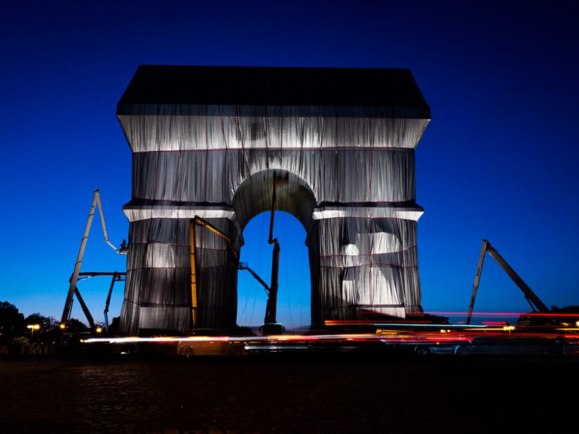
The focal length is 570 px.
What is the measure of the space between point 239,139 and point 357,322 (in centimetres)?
1402

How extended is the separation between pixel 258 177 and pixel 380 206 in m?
8.48

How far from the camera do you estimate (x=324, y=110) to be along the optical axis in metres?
37.1

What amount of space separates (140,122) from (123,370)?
23239 millimetres

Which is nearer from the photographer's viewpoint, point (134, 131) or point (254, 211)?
point (134, 131)

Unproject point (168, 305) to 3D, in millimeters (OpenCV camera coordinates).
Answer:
(-7439, 5428, 35182)

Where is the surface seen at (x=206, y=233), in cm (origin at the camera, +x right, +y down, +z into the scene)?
(-530, 104, 3651)

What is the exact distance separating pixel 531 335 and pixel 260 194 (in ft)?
76.5

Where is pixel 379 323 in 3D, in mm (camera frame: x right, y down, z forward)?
(5359, 6327, 33867)

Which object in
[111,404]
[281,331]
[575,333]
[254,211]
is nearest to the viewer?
[111,404]

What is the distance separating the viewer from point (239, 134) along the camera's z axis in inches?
1474

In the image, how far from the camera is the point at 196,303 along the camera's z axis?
34.4 m

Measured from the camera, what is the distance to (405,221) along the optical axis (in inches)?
1456

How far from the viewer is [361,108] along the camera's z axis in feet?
122

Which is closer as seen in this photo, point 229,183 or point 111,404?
point 111,404

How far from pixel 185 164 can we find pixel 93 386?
86.5ft

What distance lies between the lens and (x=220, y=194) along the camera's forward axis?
3735cm

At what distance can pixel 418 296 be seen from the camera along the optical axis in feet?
119

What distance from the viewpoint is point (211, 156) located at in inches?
1480

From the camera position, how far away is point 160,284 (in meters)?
35.5

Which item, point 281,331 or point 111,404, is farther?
point 281,331

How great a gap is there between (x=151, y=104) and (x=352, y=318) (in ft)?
61.1

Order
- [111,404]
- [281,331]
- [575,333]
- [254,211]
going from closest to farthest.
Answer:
[111,404] < [575,333] < [281,331] < [254,211]
